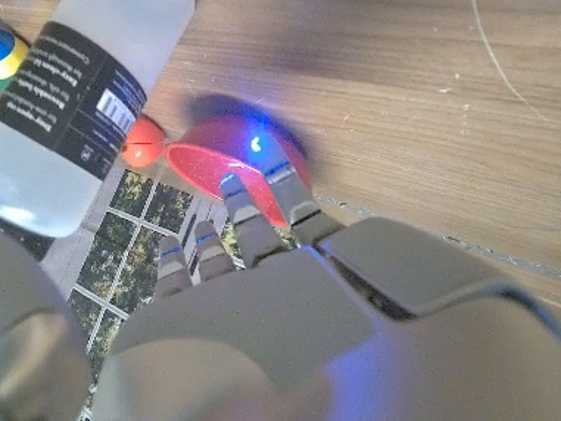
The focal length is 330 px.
The straight-line distance between the cruet at (86, 74) and the surface at (220, 97) is 160 millimeters.
The straight-line distance between the surface at (513, 205) and the surface at (539, 197) is 22 millimeters.
The straight-line distance between the surface at (377, 196) and the surface at (495, 167) is 118 millimeters.
